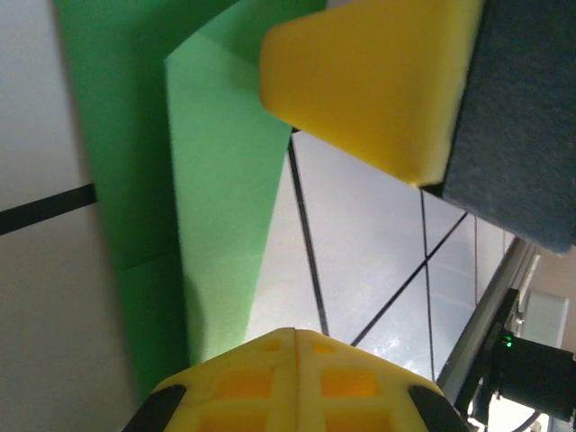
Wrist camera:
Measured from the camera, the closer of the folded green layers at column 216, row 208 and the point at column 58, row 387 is the point at column 58, row 387.
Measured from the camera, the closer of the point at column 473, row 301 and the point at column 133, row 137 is the point at column 133, row 137.
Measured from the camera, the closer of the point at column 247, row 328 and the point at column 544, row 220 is the point at column 544, row 220.
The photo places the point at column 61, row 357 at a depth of 0.073 meters.
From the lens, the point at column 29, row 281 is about 0.067 meters away.
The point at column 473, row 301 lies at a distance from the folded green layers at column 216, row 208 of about 0.289 meters.
